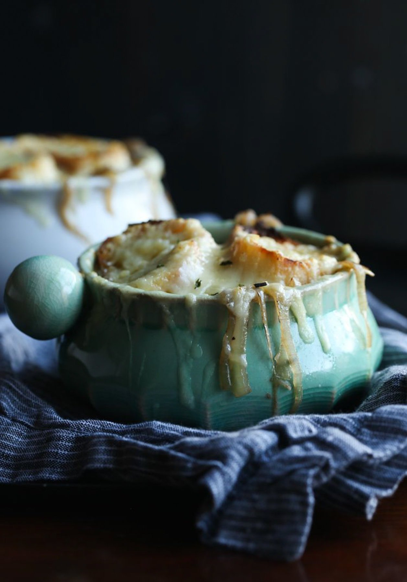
Prompt: Can you tell how far the round teal handle knob at (44,296) is from the camera? Answer in mm. Digits only.
Response: 447

Prompt: How far off is the round teal handle knob at (44,296) from the teal ceramic soup crock at (191,344)? Answer in mm. Digits only.
Response: 63

Prompt: What's the z-distance of the teal ceramic soup crock at (191,344) from the camera? Answer in mm. Digits only.
Response: 434

Prompt: Depth of the dripping cheese strand at (286,350) from the viewer? Answer in mm. Digits only.
Response: 434

Prompt: Calculate the distance from the spot at pixel (207,301) to the dripping cheese strand at (286,350). Answer in mm. Digits only.
Response: 36

